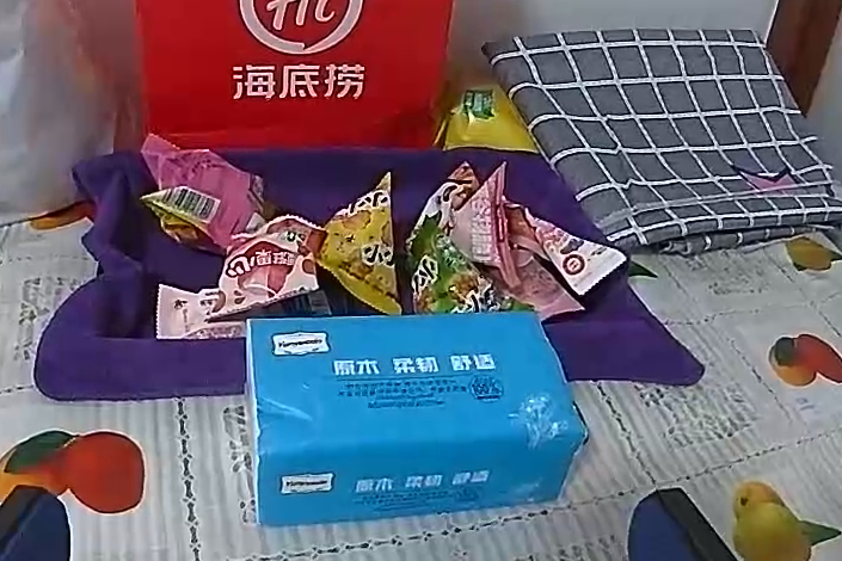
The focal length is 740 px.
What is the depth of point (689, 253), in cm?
55.0
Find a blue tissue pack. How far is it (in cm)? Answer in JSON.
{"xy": [411, 419], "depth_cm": 32.2}
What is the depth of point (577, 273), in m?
0.436
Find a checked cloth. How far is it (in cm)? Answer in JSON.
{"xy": [662, 133], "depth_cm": 60.8}
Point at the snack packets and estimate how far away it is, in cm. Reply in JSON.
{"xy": [363, 252], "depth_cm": 44.1}
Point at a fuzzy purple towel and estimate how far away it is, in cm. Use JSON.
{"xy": [112, 347], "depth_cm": 37.4}
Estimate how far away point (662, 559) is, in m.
0.096
